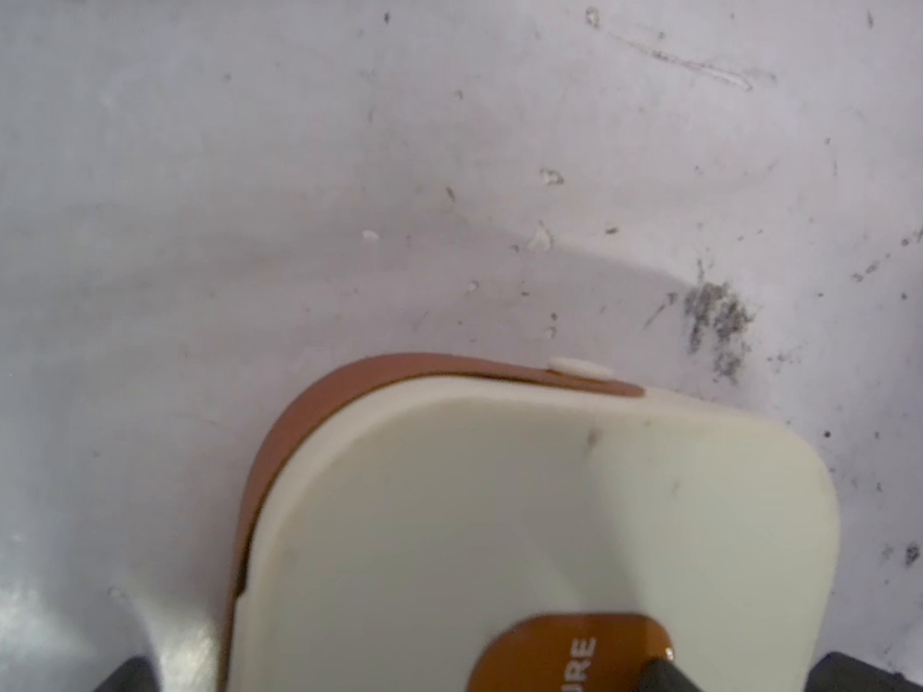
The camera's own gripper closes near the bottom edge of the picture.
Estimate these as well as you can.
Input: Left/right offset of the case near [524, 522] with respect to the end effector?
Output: right 17 mm
